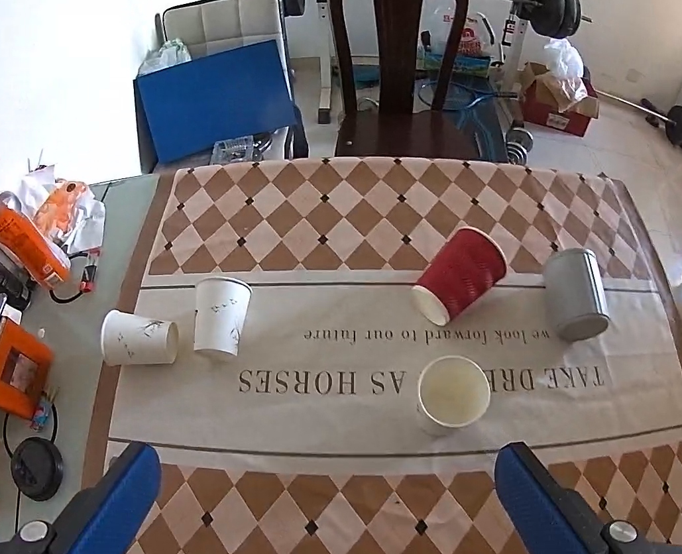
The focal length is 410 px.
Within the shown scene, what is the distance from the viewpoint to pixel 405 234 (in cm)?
60.7

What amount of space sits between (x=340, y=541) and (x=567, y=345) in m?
0.393

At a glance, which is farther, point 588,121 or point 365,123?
point 588,121

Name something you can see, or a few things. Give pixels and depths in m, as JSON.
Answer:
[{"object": "dark wooden chair", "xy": [398, 68], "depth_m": 1.207}, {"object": "desk", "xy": [322, 539], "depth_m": 0.379}, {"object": "blue board", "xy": [212, 101], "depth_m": 1.120}, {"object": "white cup", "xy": [139, 338], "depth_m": 0.457}]

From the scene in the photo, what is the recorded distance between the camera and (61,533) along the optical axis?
2.28 inches

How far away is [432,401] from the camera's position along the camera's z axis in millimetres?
409

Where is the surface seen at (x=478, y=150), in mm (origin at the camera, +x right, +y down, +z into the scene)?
(597, -566, 1658)

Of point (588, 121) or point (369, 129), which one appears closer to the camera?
point (369, 129)

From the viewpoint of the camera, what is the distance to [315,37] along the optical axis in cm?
212.9

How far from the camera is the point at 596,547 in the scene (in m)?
0.057

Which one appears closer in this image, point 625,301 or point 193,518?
point 193,518

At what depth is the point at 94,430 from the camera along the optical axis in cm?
44.6

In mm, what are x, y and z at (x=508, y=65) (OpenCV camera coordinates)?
(949, -1224, 1959)

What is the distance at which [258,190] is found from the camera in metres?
0.666

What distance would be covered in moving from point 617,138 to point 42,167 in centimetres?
277.0

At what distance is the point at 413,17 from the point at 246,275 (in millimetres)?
1031

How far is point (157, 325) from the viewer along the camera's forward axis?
0.472 meters

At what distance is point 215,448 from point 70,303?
0.358m
